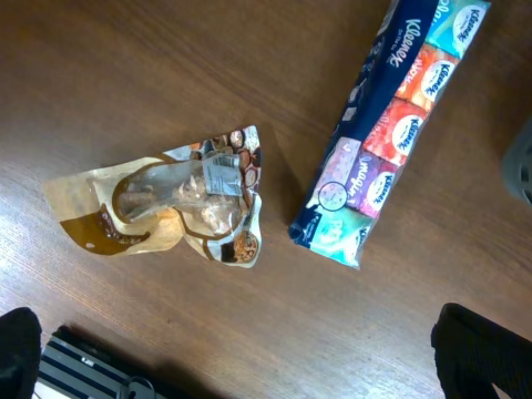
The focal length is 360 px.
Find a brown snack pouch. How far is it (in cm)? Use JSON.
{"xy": [177, 194], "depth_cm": 35.7}
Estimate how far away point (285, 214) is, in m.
0.394
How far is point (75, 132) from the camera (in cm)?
38.4
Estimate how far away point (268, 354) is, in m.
0.417
